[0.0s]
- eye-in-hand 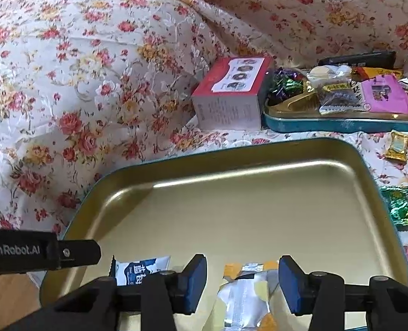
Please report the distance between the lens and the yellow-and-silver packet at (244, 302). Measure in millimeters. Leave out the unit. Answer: 178
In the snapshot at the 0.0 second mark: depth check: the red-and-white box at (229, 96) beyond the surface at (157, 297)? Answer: Yes.
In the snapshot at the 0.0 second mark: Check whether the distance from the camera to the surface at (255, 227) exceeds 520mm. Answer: No.
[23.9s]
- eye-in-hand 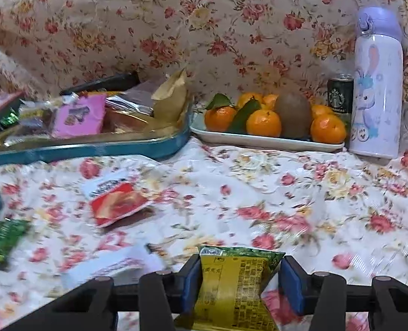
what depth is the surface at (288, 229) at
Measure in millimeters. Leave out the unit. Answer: 193
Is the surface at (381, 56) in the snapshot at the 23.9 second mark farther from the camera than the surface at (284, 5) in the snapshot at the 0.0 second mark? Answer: No.
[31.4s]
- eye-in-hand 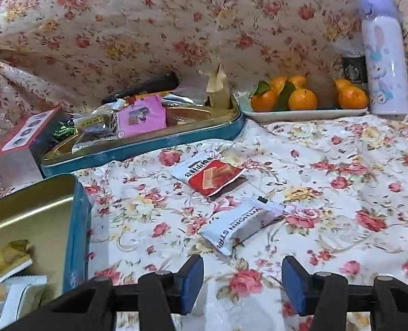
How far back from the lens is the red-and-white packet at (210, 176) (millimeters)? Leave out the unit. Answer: 273
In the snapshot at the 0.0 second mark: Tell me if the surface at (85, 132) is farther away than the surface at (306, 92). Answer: No.
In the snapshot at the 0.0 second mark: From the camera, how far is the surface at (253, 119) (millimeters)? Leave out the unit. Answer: 392
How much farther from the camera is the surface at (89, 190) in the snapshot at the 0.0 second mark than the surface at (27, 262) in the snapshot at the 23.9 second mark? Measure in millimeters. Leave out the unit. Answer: 155
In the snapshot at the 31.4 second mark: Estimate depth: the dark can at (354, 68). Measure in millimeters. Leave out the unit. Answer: 386
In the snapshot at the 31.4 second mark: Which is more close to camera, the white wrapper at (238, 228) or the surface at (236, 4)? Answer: white wrapper at (238, 228)
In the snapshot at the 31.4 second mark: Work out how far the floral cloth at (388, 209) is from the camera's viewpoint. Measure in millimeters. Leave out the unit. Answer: 194
